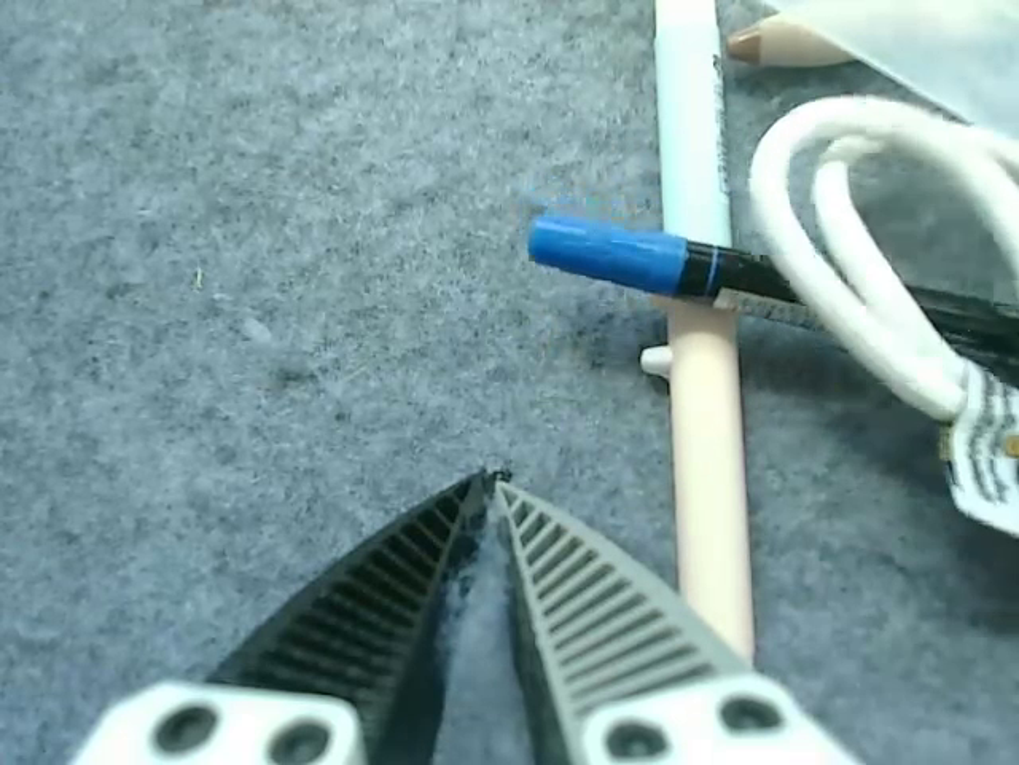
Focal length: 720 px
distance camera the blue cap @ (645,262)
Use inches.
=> 4.8 in
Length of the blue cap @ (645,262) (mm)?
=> 26 mm
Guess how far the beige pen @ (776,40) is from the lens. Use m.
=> 0.137 m
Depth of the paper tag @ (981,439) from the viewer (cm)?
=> 10.7 cm
